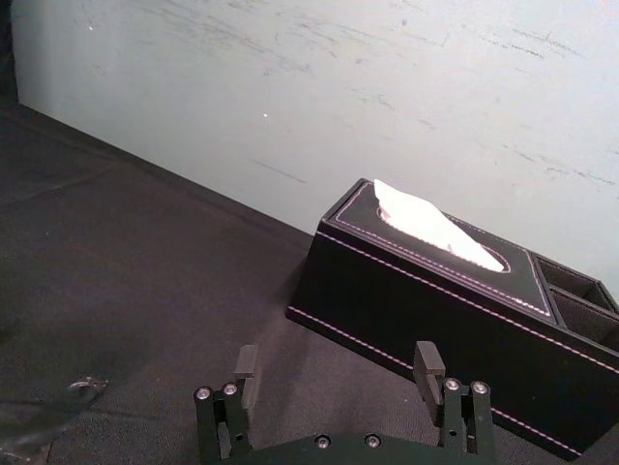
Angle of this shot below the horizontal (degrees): 28
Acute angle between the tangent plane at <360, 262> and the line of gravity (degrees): 1
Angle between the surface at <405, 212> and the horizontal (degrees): 24
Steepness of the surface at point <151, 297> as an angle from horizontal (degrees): 0
